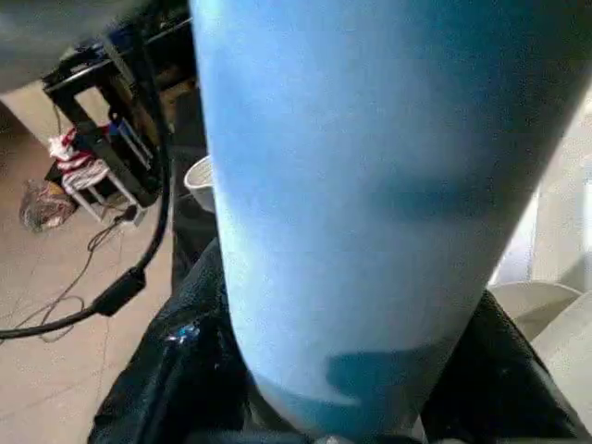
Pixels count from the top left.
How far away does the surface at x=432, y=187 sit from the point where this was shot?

2 inches

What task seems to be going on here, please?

The gripper seems to be picking up or moving a pale blue, cup-like object.

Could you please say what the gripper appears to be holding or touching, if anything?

A pale blue, tapered, cup-like object

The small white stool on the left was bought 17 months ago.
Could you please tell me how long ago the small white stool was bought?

17 months ago

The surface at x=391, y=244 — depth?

2 inches

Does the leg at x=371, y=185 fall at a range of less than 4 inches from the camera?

Yep

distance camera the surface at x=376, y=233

2 inches

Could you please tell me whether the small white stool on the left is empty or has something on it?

The stool has something red and white on it.

